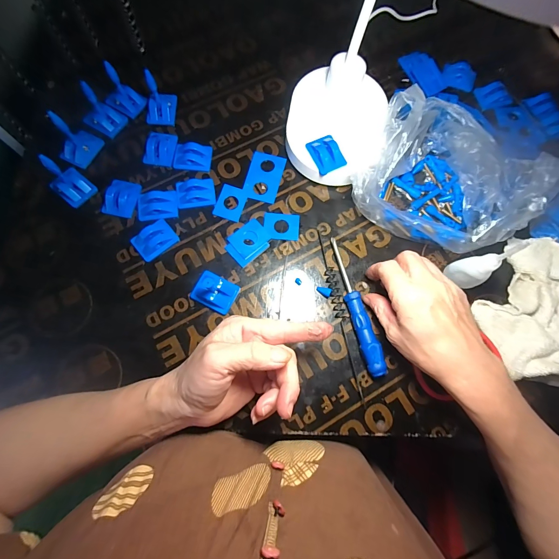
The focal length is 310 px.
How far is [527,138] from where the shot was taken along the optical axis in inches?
15.79

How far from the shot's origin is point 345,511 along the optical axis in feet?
0.736

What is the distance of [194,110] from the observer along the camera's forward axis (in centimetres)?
39.5

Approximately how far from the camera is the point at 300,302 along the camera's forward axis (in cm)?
33.5

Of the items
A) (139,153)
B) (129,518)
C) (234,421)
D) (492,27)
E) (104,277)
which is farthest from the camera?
(492,27)

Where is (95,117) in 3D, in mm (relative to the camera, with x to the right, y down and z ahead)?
(-223, -197, 371)

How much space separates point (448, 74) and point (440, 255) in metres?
0.266

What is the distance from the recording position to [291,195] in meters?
0.369

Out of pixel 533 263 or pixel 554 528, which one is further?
pixel 533 263

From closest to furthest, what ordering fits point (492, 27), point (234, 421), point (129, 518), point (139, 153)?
1. point (129, 518)
2. point (234, 421)
3. point (139, 153)
4. point (492, 27)

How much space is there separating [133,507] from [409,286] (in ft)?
0.872

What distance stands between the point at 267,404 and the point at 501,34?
0.600 m

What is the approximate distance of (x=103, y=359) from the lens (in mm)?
312

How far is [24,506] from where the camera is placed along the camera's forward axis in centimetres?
25.2

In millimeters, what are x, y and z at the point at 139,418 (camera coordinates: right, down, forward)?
(-113, 112, 246)

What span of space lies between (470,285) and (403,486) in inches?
20.86

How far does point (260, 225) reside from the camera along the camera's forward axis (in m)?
0.356

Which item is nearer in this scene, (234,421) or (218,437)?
(218,437)

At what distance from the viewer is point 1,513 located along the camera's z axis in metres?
0.242

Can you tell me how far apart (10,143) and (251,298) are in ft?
1.682

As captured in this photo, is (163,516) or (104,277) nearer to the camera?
(163,516)

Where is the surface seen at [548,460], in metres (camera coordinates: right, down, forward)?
(0.210, 0.141, 0.238)

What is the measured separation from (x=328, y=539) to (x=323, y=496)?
0.030 metres
